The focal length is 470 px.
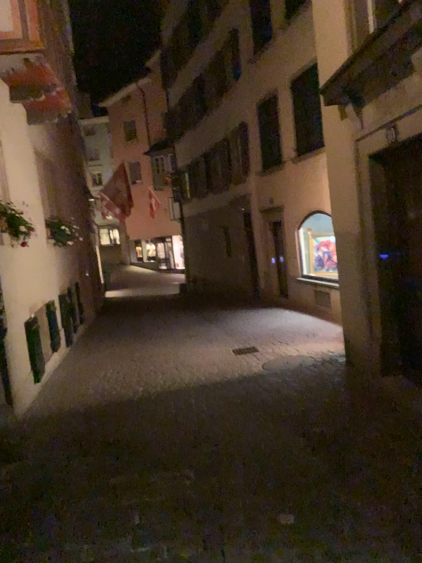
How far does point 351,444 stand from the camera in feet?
11.6

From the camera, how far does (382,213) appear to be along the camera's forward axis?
15.3ft

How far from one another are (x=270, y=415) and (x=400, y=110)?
2.87 metres

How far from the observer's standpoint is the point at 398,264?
4.77 m

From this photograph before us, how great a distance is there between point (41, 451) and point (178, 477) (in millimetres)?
1446

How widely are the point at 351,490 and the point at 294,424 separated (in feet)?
3.94

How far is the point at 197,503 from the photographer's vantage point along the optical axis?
292 centimetres

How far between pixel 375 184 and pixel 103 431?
11.6 feet

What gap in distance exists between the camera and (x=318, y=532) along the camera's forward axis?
8.15 ft

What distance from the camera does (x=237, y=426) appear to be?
4188 mm

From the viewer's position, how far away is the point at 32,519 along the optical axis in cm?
296

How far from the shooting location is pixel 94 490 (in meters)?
3.24

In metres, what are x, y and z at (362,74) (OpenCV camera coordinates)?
(1.35, -1.77, 4.14)

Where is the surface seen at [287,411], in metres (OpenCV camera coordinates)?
(0.73, 1.28, 4.41)

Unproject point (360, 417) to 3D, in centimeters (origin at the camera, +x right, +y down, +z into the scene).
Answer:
(129, 122, 402)

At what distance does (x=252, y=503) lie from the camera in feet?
9.33
